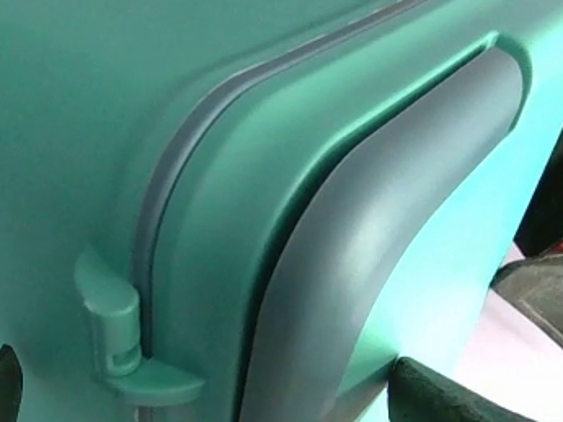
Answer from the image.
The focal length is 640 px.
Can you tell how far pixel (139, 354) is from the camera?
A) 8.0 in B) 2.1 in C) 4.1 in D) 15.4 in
C
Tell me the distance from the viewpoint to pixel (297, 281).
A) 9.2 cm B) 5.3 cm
A
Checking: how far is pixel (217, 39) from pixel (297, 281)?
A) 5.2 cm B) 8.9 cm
A
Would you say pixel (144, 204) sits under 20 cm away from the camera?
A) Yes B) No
A
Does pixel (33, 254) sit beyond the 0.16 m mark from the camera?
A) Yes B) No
B
